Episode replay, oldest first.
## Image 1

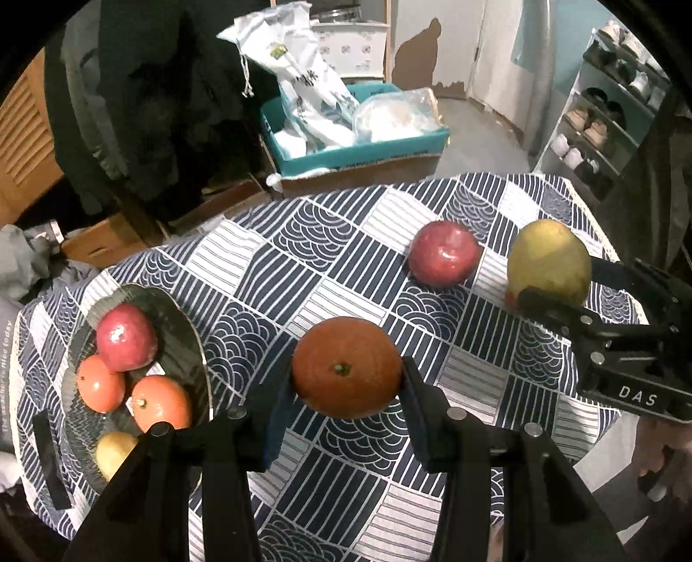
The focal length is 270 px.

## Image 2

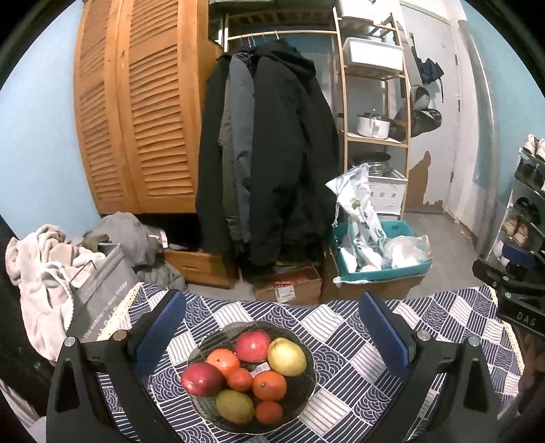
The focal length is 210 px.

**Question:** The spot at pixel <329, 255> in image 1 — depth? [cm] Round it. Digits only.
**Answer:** 29

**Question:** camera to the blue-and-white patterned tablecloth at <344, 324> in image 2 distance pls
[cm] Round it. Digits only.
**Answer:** 41

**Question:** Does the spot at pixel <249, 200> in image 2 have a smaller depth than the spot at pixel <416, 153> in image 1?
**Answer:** no

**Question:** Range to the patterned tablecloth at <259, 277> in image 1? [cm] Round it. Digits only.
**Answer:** 26

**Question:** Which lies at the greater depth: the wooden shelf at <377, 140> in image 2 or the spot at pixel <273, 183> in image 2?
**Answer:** wooden shelf at <377, 140> in image 2

